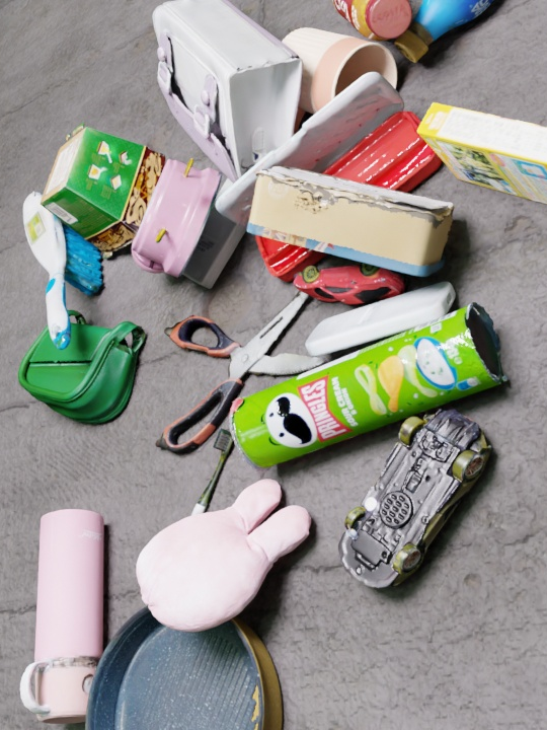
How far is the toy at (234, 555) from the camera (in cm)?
81.2
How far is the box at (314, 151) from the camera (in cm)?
88.8
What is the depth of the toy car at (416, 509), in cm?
74.3
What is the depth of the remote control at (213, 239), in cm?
100.7
